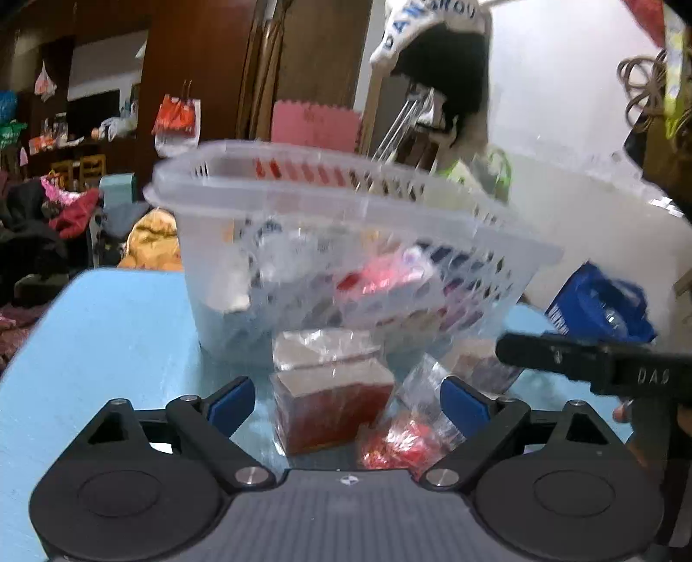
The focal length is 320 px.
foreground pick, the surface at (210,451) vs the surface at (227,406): the surface at (210,451)
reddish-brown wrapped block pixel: (333,411)
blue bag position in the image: (601,307)
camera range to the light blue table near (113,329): 0.207 meters
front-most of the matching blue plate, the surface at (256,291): matching blue plate not visible
